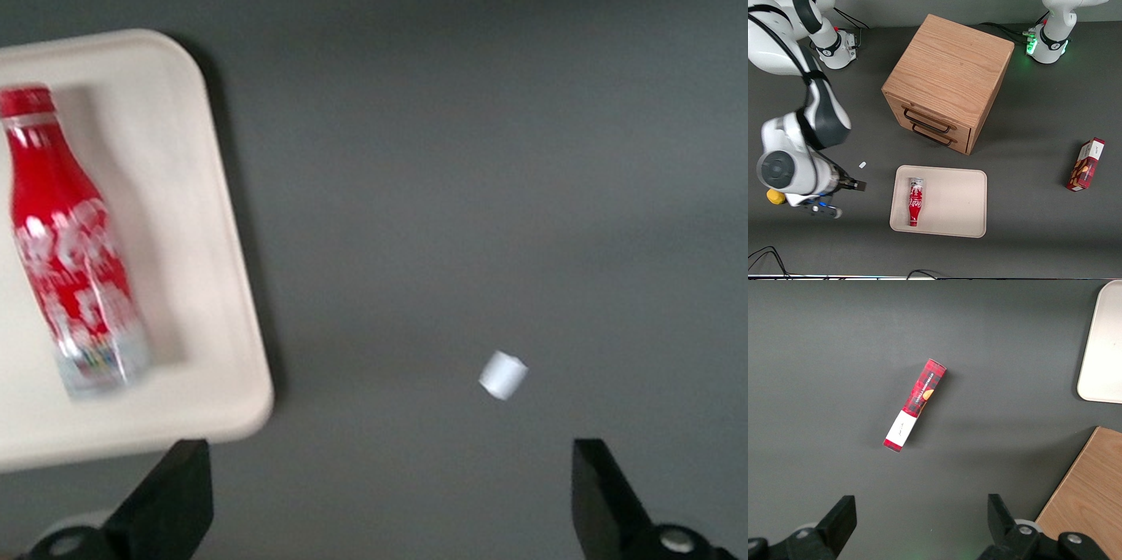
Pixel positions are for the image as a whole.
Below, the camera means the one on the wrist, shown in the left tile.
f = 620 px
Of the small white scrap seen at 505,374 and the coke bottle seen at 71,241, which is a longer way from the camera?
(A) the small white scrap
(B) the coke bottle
A
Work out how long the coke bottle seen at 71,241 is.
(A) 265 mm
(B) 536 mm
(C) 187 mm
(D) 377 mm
C
